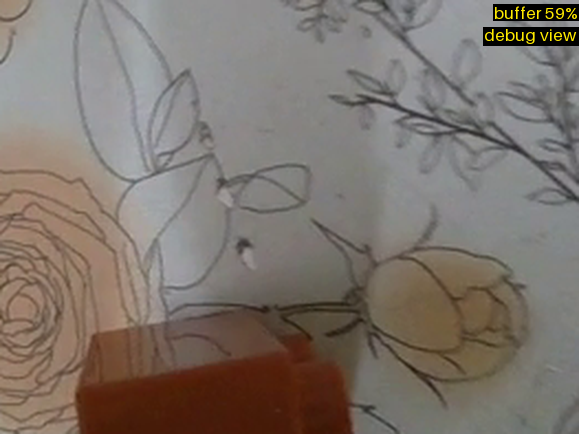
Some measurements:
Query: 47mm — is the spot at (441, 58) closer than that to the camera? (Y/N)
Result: N
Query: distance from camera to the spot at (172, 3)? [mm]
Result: 108mm
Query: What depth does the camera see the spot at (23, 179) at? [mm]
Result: 118mm
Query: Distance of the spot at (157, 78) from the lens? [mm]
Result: 110mm
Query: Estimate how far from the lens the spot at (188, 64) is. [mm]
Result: 108mm
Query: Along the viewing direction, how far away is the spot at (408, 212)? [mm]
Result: 101mm
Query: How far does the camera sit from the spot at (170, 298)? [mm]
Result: 112mm
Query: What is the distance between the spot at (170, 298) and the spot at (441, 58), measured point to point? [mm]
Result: 46mm
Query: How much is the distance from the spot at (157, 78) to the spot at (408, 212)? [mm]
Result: 36mm
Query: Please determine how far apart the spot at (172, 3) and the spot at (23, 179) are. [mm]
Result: 32mm
